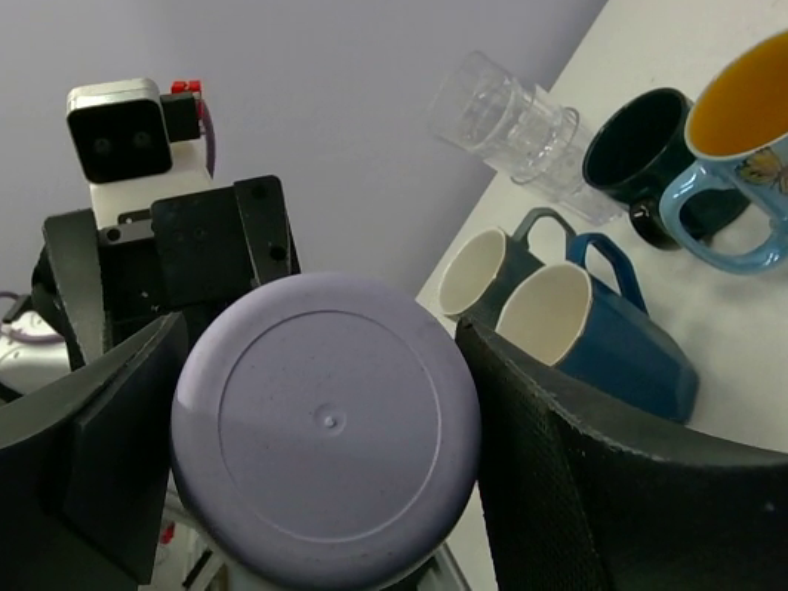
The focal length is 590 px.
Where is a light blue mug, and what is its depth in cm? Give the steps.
Position in the image: (736, 125)
Endpoints: (724, 70), (724, 270)
Apparent size = 270 - 70 = 200 px
Real size ≈ 11.8 cm
Depth = focal length × real size / apparent size = 590 × 11.8 / 200 = 34.8 cm
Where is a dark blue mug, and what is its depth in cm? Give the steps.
Position in the image: (591, 332)
Endpoints: (530, 277), (683, 354)
Apparent size = √((683 - 530)² + (354 - 277)²) = 171 px
Real size ≈ 10.4 cm
Depth = focal length × real size / apparent size = 590 × 10.4 / 171 = 35.9 cm
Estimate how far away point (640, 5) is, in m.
0.69
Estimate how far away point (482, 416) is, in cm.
11.1
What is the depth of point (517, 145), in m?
0.50
